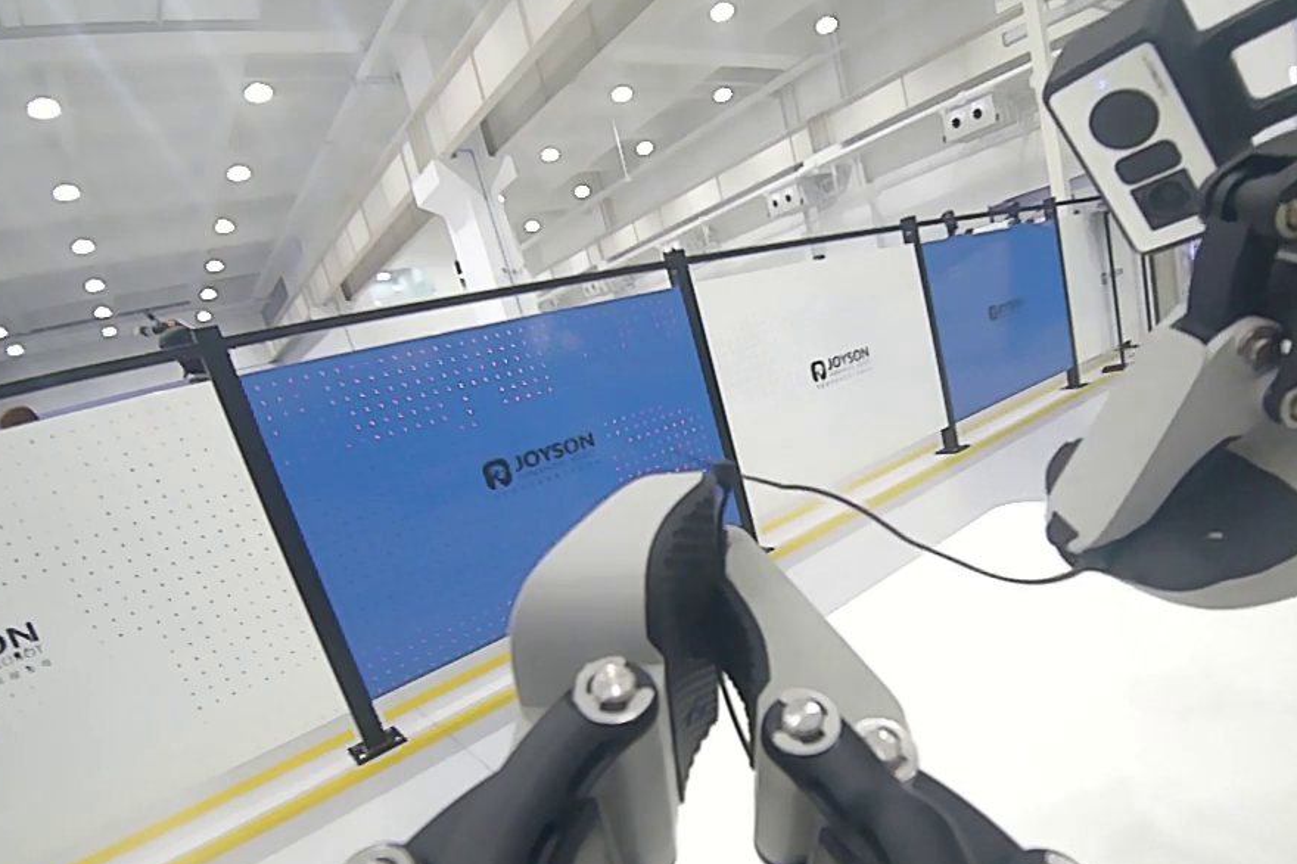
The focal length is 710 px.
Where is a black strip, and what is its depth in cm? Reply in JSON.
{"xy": [238, 409], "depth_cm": 166.9}
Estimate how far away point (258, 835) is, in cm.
168.9
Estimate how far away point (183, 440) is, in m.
1.618
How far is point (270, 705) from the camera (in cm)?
179.4
